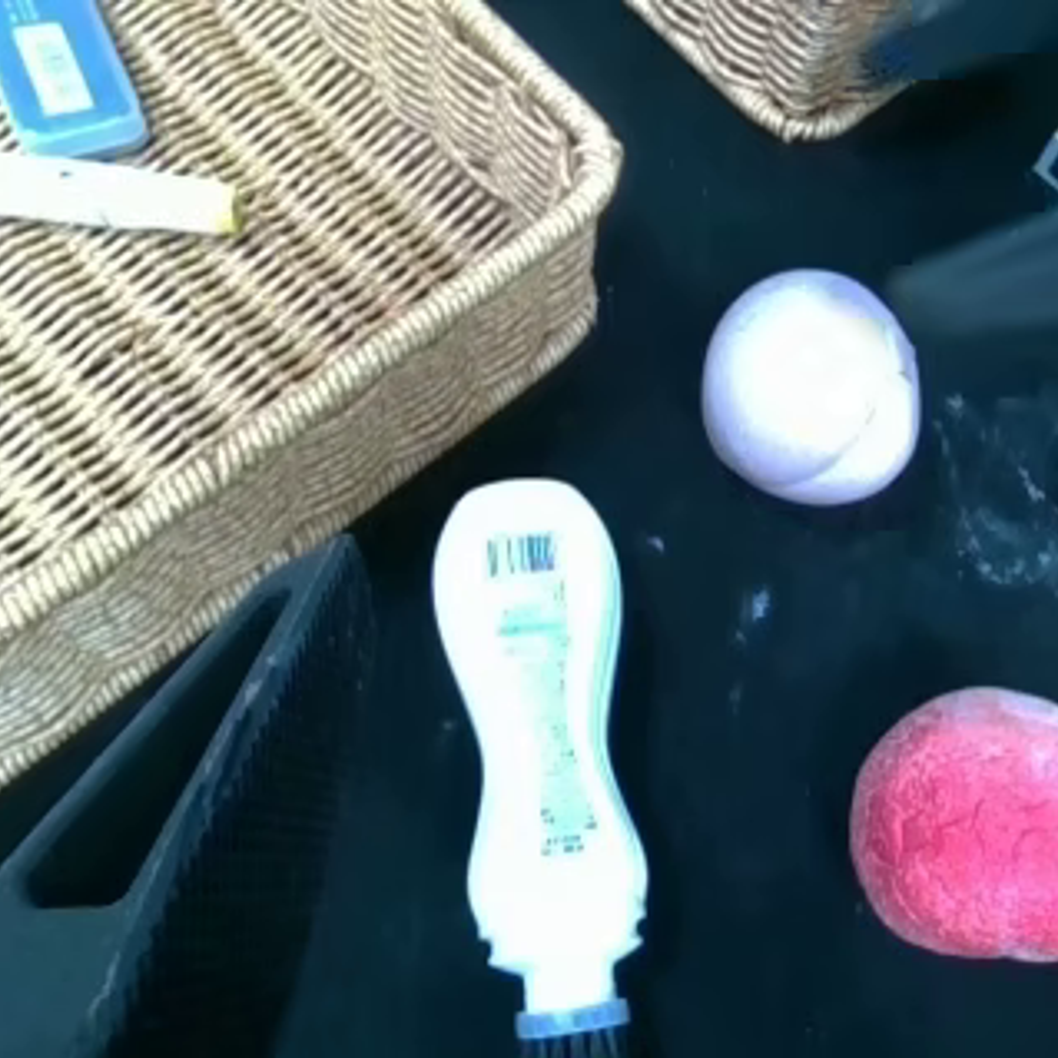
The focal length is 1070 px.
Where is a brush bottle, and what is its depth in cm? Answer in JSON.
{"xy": [542, 764], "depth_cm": 25.6}
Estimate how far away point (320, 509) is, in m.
0.288
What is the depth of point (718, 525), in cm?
32.5
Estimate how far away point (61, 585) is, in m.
0.225
